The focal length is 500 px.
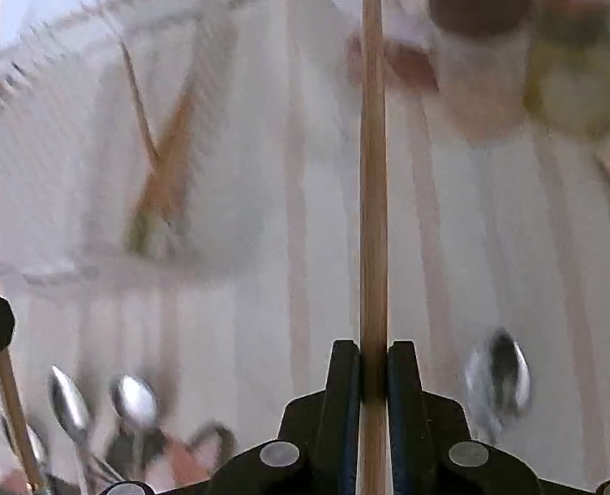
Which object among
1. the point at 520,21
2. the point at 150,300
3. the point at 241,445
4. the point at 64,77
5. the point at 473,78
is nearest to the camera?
the point at 520,21

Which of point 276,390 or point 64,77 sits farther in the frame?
point 64,77

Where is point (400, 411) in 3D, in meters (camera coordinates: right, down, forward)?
(0.017, 0.031, 0.089)

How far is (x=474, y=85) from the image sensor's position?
25.4cm

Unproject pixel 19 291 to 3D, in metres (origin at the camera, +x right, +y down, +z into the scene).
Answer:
(-0.251, 0.040, 0.385)

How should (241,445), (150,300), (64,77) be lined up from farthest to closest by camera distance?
1. (64,77)
2. (150,300)
3. (241,445)

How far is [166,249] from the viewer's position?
13.81 inches

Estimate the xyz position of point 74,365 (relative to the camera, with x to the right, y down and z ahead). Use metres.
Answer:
(-0.177, 0.090, 0.346)

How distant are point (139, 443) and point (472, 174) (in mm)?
285

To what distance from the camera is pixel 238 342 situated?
1.029 ft

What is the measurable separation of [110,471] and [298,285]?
7.56 inches

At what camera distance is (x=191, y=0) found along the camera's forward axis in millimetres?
398

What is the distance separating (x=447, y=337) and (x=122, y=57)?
0.38 meters

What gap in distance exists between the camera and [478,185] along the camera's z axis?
0.30 metres

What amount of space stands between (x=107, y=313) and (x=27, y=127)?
0.796 feet

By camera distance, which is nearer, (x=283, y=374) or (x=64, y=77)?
(x=283, y=374)

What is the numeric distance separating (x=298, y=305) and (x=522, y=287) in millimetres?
136

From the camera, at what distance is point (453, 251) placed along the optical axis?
291 millimetres

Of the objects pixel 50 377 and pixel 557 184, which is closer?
pixel 557 184

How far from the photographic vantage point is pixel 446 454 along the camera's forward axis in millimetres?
77

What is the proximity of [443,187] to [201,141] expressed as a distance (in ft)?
0.60

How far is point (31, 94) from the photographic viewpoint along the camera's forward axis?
0.47 m

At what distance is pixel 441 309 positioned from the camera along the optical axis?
0.28 meters
